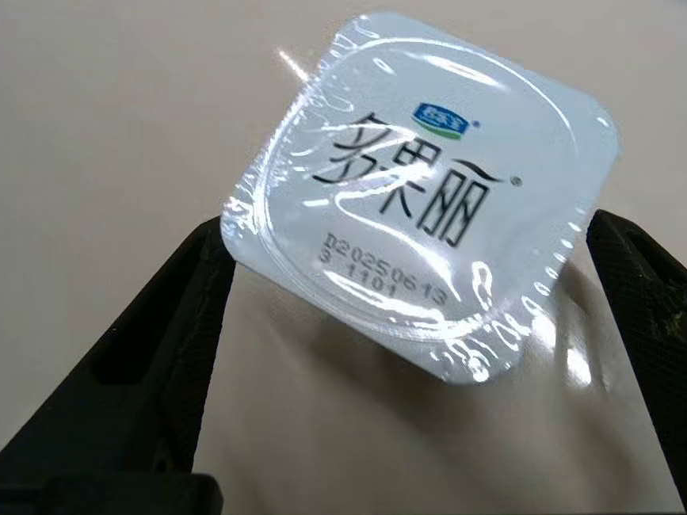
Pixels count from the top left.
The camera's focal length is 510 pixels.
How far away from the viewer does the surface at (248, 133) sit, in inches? 7.8 inches
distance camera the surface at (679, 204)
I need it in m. 0.154 meters
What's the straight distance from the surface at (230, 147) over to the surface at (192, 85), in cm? 3.5 centimeters
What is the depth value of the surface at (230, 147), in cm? 20.0 centimeters
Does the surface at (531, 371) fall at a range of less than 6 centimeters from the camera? no
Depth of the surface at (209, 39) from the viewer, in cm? 21.7 centimeters
